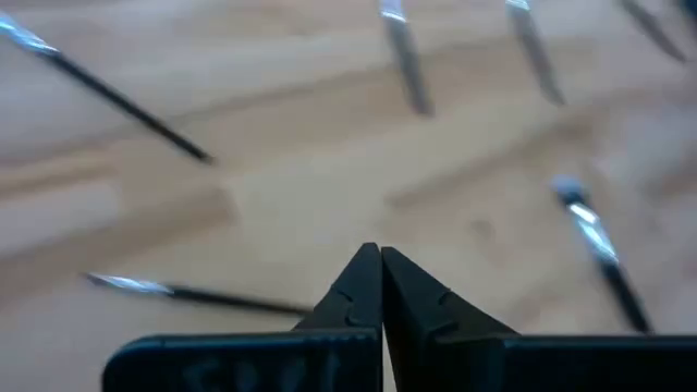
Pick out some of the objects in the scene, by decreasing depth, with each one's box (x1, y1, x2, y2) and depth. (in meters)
1. silver metal knife: [619, 0, 687, 63]; 0.414 m
2. silver metal knife: [506, 0, 565, 106]; 0.329 m
3. black paintbrush: [553, 176, 652, 333]; 0.299 m
4. silver metal knife: [380, 0, 433, 115]; 0.275 m
5. black paintbrush: [0, 11, 213, 164]; 0.191 m
6. black paintbrush: [84, 273, 313, 316]; 0.183 m

